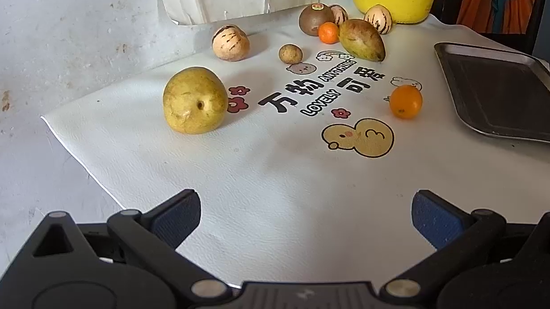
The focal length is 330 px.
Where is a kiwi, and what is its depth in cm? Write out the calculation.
Pixel: (314, 15)
Endpoints: (301, 30), (328, 7)
Apparent size = √((328 − 301)² + (30 − 7)²) = 35 px
True size ≈ 5.8 cm
Distance from the camera = focal length × true size / apparent size = 330 × 5.8 / 35 = 54.7 cm
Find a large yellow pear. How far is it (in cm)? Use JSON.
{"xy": [195, 95], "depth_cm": 23.5}
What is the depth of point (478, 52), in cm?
52.5
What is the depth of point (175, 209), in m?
0.11
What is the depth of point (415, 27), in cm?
64.5
